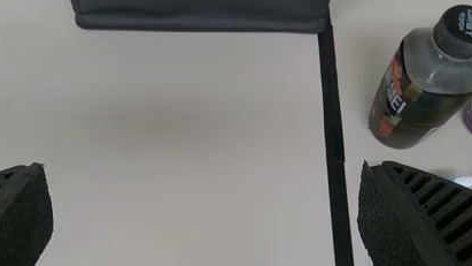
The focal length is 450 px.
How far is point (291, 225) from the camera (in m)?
0.45
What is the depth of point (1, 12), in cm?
55.2
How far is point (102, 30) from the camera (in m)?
0.54
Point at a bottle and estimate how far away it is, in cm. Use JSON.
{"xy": [434, 75], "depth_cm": 37.2}
